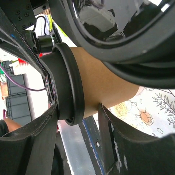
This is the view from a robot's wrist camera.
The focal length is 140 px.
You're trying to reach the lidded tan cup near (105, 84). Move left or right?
Hmm, right.

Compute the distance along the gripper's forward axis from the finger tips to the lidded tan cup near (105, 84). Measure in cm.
I'd say 1 cm.

